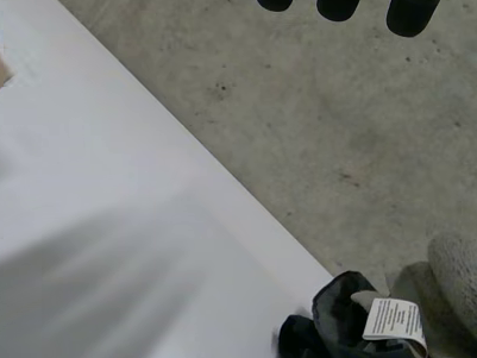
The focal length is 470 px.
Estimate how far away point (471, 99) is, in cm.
55.7
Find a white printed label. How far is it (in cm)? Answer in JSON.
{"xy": [393, 318], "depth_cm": 28.9}
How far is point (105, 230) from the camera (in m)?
0.329
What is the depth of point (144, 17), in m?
0.663
